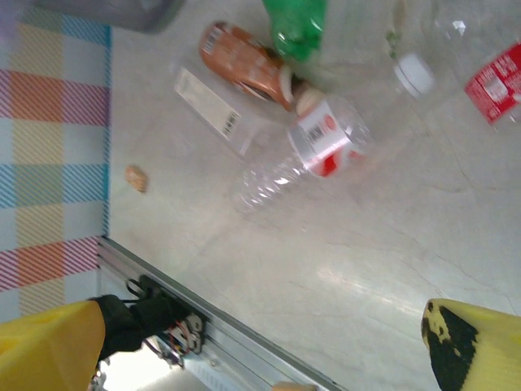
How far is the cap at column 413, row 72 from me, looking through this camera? 24.0 centimeters.
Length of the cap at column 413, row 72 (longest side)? 3.3 centimeters.
